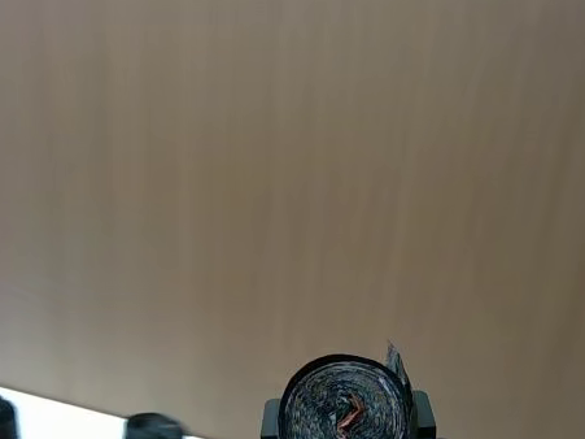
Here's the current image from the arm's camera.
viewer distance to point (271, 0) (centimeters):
44
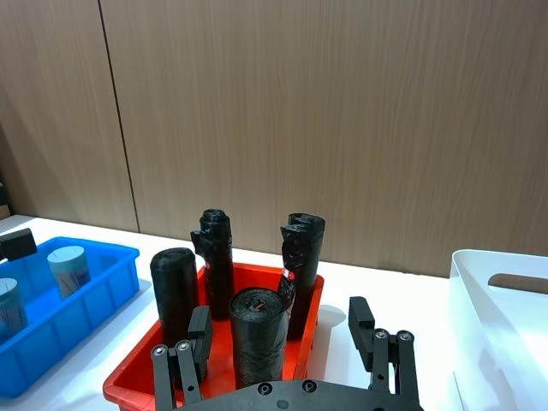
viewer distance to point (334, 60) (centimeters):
52
